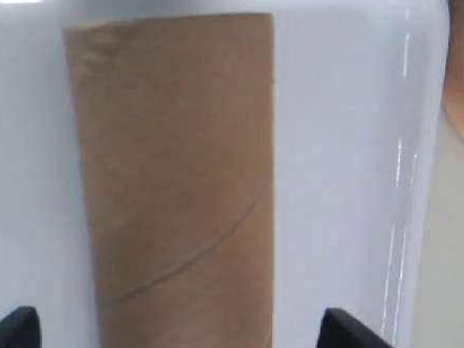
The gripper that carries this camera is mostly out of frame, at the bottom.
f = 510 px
Operator: What's the hand-relative offset to the cardboard tube at pixel 174,92? Answer in a sentence.
Robot: I'd say 0.1 inches to the left, 2.3 inches up and 0.1 inches back.
